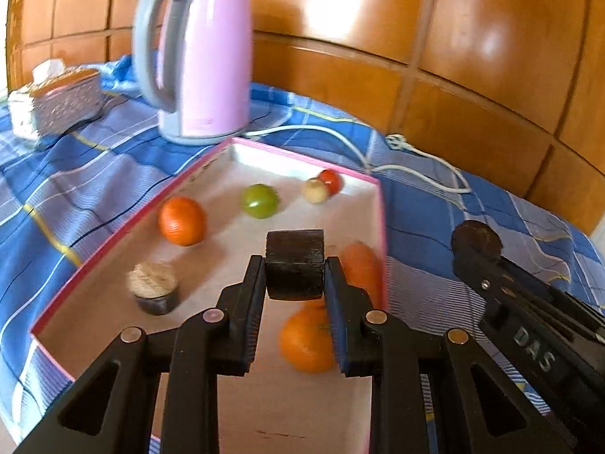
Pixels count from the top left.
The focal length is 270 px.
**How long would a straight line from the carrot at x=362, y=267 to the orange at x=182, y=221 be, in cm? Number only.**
13.3

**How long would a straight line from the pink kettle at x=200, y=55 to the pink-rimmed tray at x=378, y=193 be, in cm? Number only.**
26.4

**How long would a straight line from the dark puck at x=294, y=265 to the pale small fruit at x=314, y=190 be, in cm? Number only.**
17.0

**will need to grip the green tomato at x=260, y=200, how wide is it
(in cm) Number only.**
3.4

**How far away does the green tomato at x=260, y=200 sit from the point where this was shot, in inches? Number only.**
9.3

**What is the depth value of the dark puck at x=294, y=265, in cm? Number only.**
11.4

